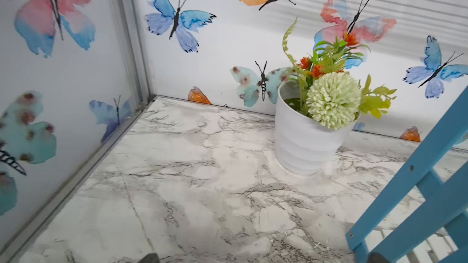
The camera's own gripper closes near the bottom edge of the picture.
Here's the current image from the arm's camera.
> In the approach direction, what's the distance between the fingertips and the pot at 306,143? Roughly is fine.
20cm
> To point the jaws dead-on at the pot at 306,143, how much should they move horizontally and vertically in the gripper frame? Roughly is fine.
7cm to the right; 5cm down
